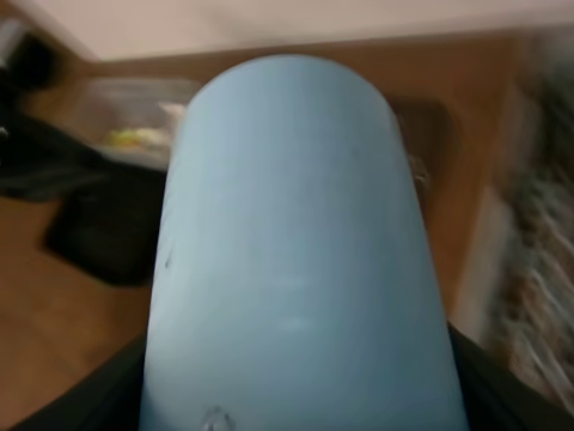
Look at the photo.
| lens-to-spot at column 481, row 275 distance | 0.361m. |
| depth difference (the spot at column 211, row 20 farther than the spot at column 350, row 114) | 0.570m. |
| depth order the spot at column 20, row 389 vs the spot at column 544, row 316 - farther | The spot at column 20, row 389. |
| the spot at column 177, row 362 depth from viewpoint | 0.069m. |
